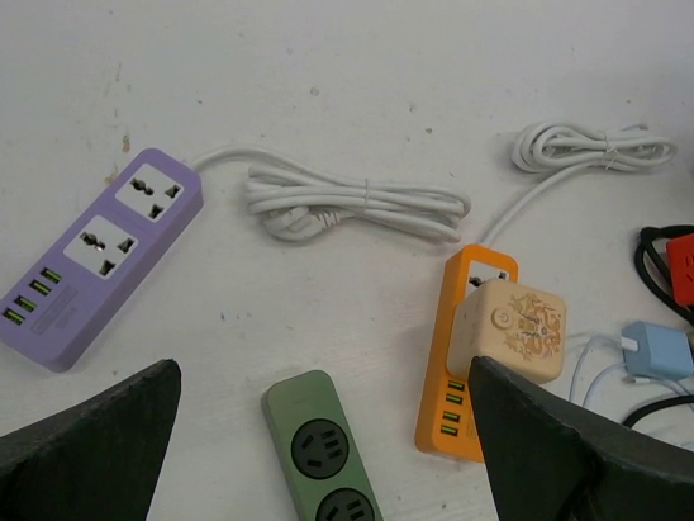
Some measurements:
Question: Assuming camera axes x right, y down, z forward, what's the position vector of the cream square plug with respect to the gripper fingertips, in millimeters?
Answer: 107, 6, 151

